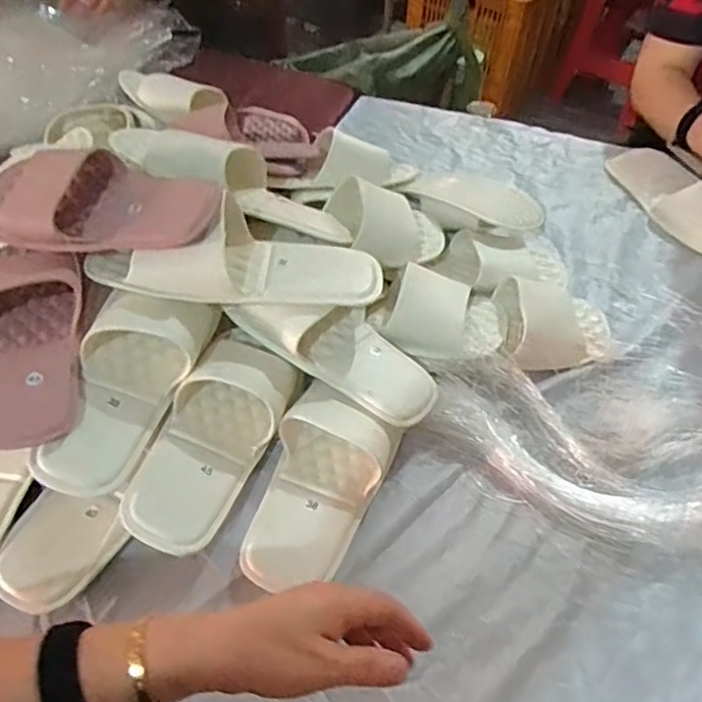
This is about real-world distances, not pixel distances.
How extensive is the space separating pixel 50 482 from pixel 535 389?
1.464 feet

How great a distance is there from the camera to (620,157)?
0.922 m

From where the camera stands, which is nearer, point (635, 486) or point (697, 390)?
point (635, 486)

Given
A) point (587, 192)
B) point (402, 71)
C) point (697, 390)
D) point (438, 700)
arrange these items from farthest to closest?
point (402, 71) > point (587, 192) > point (697, 390) > point (438, 700)

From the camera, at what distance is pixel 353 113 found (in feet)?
3.264

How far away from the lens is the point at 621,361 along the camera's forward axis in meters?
0.654

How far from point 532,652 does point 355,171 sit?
56.0 centimetres

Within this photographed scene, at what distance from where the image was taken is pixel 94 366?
1.752 feet

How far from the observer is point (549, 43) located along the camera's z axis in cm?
222.4

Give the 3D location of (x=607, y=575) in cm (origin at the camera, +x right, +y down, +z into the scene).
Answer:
(20.9, 18.4, 50.2)

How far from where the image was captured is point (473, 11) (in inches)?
84.13

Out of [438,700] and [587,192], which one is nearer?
[438,700]

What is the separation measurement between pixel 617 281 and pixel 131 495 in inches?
23.18

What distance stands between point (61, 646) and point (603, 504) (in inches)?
17.20

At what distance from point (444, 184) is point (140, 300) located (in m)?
0.431

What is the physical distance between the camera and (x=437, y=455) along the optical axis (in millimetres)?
580

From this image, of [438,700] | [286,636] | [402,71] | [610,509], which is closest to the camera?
[286,636]

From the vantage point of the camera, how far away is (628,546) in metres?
0.516

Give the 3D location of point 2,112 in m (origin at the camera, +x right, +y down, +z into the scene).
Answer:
(-0.464, -0.315, 0.841)

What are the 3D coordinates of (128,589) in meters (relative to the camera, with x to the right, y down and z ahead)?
(-0.179, 0.192, 0.487)

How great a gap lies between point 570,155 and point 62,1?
89.9 centimetres

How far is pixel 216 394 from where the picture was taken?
574 mm
